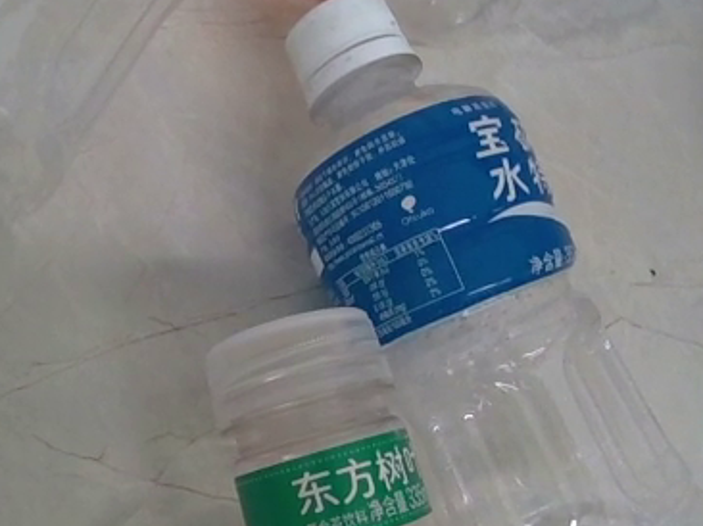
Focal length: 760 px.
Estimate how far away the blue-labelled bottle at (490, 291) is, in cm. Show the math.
True size ≈ 5.0 cm
Endpoints: (385, 343), (575, 250)
Size in pixels = √((575 − 385)² + (343 − 250)²) = 212 px
Depth = focal length × true size ÷ size in pixels = 760 × 5.0 ÷ 212 = 17.9 cm
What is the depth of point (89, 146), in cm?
20.0
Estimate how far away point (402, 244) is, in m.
0.170
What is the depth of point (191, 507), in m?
0.183
